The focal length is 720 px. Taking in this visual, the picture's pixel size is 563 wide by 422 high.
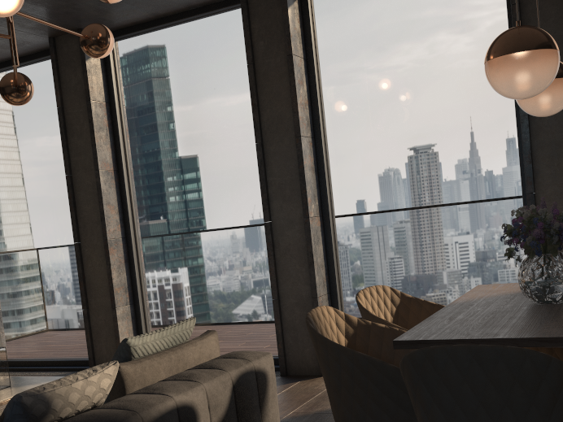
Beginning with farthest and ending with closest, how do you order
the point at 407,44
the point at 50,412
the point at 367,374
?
the point at 407,44 → the point at 367,374 → the point at 50,412

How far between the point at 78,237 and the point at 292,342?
7.27 feet

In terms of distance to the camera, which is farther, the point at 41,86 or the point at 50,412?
the point at 41,86

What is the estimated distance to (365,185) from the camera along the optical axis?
5.48 m

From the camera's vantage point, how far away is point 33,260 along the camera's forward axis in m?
6.96

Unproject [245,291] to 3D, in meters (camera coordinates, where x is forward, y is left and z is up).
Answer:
(5.95, 0.30, -0.67)

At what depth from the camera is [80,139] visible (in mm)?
6312

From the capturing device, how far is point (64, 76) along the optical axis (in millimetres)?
6355

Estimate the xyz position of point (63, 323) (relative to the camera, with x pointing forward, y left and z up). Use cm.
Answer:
(683, 211, -108)

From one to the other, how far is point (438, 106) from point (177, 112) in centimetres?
222

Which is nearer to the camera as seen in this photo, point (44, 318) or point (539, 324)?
point (539, 324)

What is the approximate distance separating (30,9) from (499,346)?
194 inches

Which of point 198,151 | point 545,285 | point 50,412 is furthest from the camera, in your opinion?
point 198,151

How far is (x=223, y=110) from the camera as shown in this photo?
5992 mm

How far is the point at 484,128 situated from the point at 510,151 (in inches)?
9.4

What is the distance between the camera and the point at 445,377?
5.95ft

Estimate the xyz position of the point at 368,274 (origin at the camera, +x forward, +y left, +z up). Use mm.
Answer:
(5485, -668, -486)

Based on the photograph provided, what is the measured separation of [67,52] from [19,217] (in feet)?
5.74

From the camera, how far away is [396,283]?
5396 millimetres

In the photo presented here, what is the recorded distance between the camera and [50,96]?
6784 millimetres

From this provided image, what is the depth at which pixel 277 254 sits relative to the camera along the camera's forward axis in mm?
5517

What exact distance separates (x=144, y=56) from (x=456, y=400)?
5115 millimetres

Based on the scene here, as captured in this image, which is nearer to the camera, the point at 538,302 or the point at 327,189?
the point at 538,302
